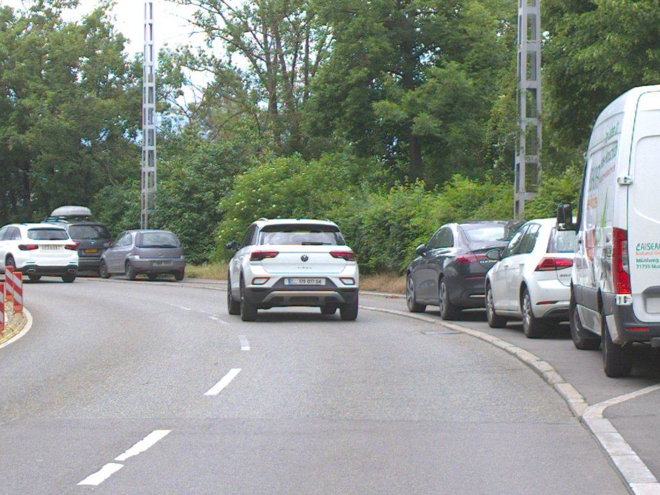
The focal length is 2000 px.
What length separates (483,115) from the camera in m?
49.0

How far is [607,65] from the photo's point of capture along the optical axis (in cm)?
3578

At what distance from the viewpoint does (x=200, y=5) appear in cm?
7082

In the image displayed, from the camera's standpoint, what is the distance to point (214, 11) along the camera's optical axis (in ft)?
227

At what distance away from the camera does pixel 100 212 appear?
61.4 m

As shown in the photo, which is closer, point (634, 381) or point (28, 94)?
point (634, 381)

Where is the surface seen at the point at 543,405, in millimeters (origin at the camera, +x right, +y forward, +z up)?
(1755, 16491, -1291)

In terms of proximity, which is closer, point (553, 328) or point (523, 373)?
point (523, 373)

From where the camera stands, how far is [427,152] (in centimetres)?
5194

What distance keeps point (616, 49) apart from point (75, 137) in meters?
33.0

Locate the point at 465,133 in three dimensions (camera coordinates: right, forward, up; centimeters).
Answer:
(331, 4895, 276)

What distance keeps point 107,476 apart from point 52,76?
186 ft

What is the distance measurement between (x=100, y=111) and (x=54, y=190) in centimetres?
685

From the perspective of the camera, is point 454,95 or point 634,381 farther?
point 454,95

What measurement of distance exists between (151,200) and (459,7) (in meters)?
14.4

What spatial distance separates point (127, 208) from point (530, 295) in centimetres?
3896

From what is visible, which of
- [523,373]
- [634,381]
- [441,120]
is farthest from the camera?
[441,120]

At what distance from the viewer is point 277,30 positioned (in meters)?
66.6

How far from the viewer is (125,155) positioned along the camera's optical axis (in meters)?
64.1

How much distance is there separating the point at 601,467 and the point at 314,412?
379 cm

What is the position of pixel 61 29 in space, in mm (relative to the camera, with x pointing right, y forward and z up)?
(-8817, 65604, 7114)

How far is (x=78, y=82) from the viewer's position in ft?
213

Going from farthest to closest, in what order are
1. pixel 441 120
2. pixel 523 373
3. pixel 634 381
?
1. pixel 441 120
2. pixel 523 373
3. pixel 634 381
